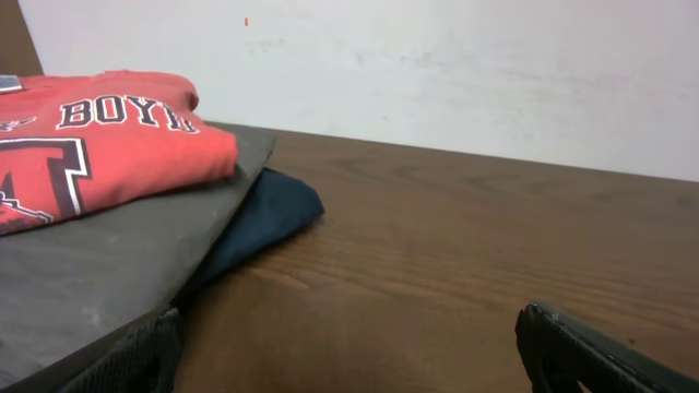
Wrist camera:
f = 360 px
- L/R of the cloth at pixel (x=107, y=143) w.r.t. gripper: left
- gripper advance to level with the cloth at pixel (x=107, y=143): 0.142 metres
